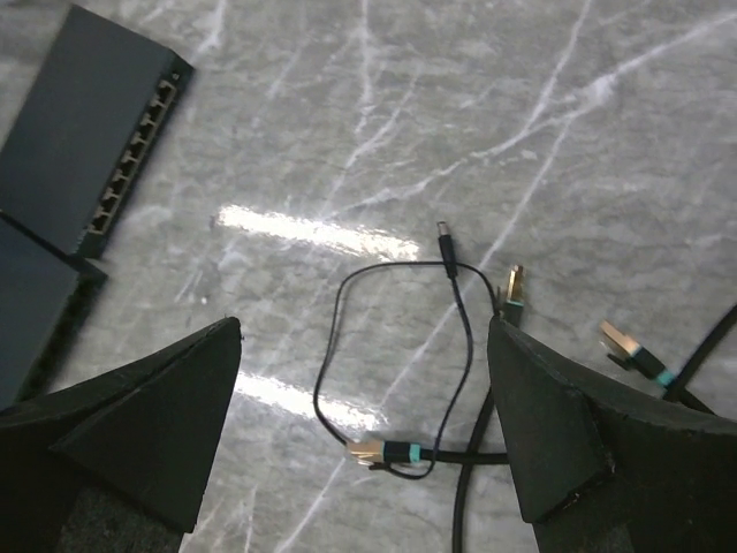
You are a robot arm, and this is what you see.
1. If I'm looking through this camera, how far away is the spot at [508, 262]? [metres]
approximately 0.265 metres
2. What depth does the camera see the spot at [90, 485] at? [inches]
approximately 2.9 inches
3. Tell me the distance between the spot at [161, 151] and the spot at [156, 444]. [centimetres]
approximately 28.8 centimetres
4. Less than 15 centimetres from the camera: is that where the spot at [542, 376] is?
yes
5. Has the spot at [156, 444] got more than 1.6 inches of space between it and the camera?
yes
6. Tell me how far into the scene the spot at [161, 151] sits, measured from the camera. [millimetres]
approximately 328 millimetres
